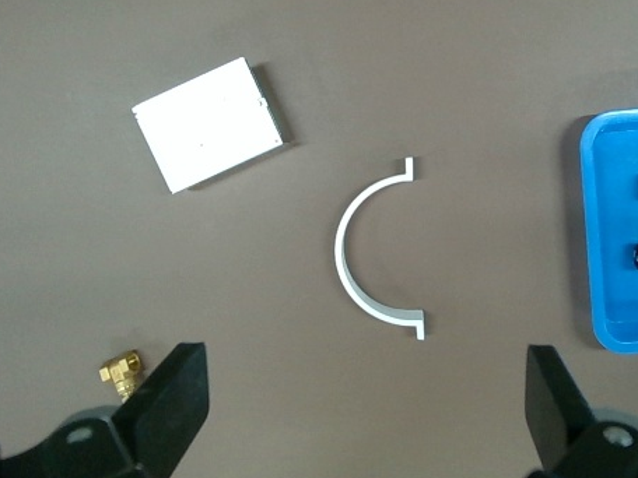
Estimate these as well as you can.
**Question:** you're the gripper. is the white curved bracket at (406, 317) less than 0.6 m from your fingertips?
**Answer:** Yes

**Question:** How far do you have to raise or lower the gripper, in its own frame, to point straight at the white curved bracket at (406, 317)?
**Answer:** Down by 0.138 m

